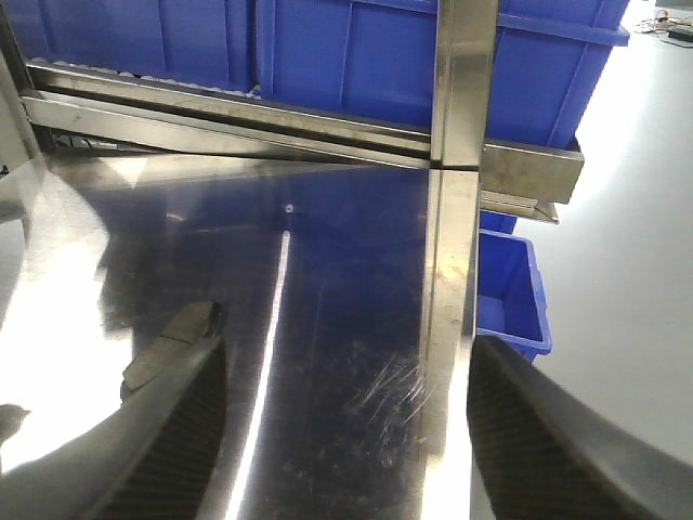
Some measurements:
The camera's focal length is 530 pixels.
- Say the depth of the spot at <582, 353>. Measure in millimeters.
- 1413 millimetres
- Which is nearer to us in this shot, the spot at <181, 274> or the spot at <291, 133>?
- The spot at <181, 274>
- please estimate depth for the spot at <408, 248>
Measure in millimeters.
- 541 millimetres
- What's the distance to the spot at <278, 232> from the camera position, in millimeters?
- 578 millimetres
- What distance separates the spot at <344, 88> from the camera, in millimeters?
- 753 millimetres
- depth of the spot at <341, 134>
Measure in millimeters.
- 736 millimetres
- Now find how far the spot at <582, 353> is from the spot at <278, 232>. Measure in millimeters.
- 1125 millimetres
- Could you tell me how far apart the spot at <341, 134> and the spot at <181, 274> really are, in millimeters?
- 321 millimetres
